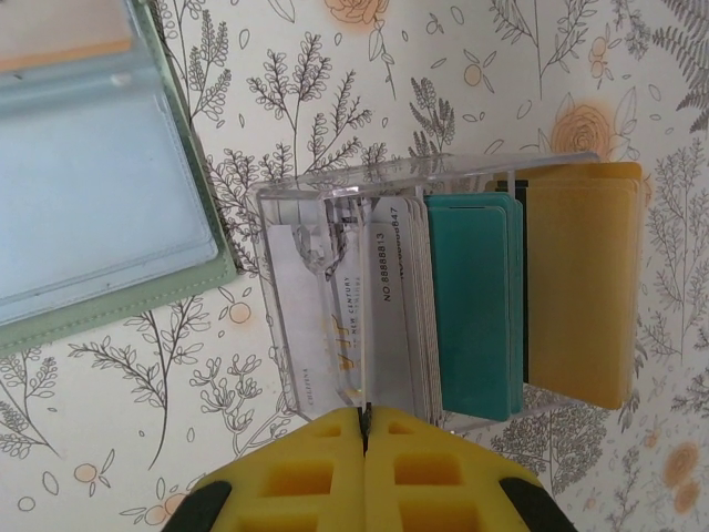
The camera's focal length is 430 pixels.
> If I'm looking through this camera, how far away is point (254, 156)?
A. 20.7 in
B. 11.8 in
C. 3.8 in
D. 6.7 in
D. 6.7 in
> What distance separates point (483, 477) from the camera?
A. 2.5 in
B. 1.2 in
A. 2.5 in
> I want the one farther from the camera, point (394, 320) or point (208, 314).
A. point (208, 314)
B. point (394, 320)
A. point (208, 314)
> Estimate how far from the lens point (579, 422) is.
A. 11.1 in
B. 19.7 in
A. 11.1 in
